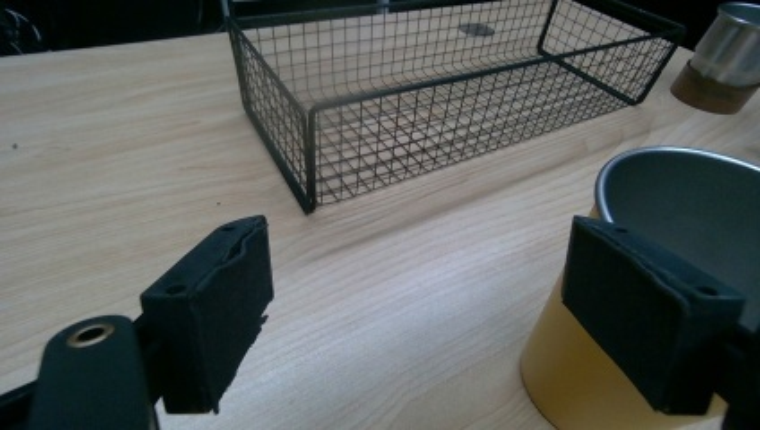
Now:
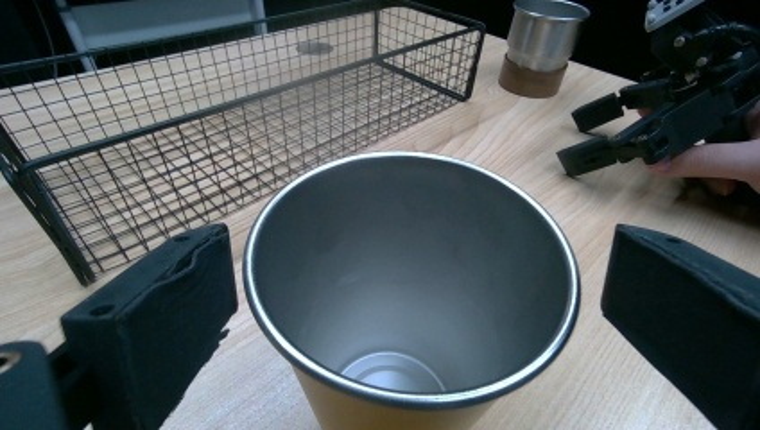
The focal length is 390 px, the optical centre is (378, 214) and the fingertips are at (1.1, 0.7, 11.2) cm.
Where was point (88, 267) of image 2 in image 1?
[315, 199]
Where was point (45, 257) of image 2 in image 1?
[272, 183]
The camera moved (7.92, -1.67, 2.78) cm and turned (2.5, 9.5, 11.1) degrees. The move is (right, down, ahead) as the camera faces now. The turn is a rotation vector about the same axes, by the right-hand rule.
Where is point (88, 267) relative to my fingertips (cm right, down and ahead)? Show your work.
Same point in image 1: (315, 199)
Lens distortion: small
With the camera's turn undone = (315, 199) rotated by (-2.5, -9.5, -11.1) degrees = (246, 235)
Disparity in x = 246 - 88 = 158 px
Pixels from centre = 246 - 378 = -132 px
Depth = (focal length · move right - pixels from centre · move ahead) / disparity = (390 · 7.92 - (-132) · 2.78) / 158 = (3088.8 - (-366.96)) / 158 = 3455.76 / 158 = 21.9 cm
Right of the camera ≈ -16.5 cm
Down from the camera ≈ 3.1 cm
From the fingertips = (right, down, depth) - fingertips = (-16.5, 3.1, 21.9) - (1.1, 0.7, 11.2) = (-17.6, 2.4, 10.7) cm
Between the fingers? no
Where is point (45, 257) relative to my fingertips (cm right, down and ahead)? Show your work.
Same point in image 1: (272, 183)
Lens distortion: small
With the camera's turn undone = (272, 183) rotated by (-2.5, -9.5, -11.1) degrees = (197, 227)
Disparity in x = 197 - 45 = 152 px
Pixels from centre = 197 - 378 = -181 px
Depth = (focal length · move right - pixels from centre · move ahead) / disparity = (390 · 7.92 - (-181) · 2.78) / 152 = (3088.8 - (-503.18)) / 152 = 3591.98 / 152 = 23.6 cm
Right of the camera ≈ -20.4 cm
Down from the camera ≈ 2.6 cm
From the fingertips = (right, down, depth) - fingertips = (-20.4, 2.6, 23.6) - (1.1, 0.7, 11.2) = (-21.5, 1.9, 12.4) cm
Between the fingers? no
